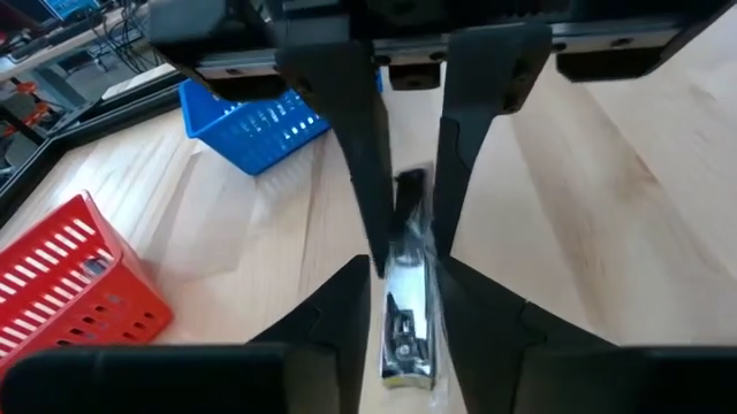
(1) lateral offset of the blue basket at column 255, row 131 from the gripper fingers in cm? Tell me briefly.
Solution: From here, 9.2 cm left.
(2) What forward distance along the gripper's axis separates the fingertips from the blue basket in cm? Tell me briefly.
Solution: The blue basket is 16.6 cm ahead.
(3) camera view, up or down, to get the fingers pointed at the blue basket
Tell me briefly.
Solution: Should be up.
